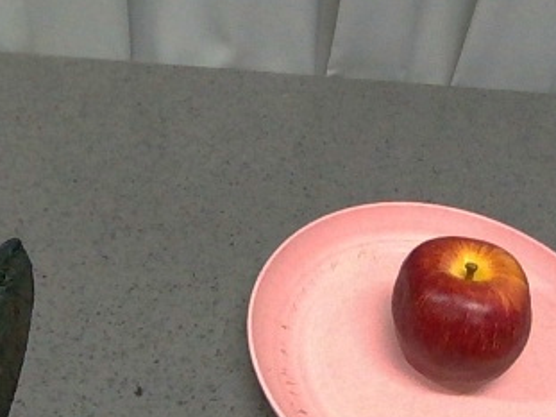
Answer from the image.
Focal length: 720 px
If you kept only the pixel columns with index below width / 2, would the apple still be visible?
1) no
2) yes
=> 1)
If arms enter from the left and right edges of the photo and the nearer arm always does the grasp, should the left arm take the apple?
1) yes
2) no
=> 2)
